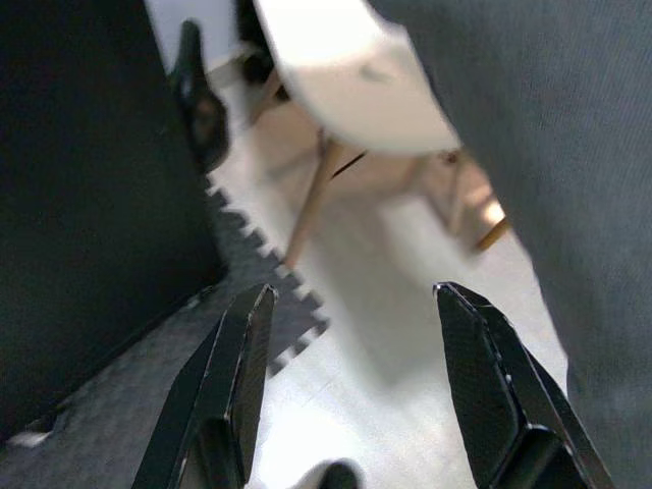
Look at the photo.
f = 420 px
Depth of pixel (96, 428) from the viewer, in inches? It's roughly 26.0 inches from the lens.
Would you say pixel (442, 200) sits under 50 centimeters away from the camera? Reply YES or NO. NO
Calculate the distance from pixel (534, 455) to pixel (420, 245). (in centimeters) About 81.6 centimeters.
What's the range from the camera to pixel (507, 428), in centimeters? 7.1 centimeters, roughly.
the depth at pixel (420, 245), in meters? 0.870 meters, roughly.
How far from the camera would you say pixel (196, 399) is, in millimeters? About 71 millimeters.
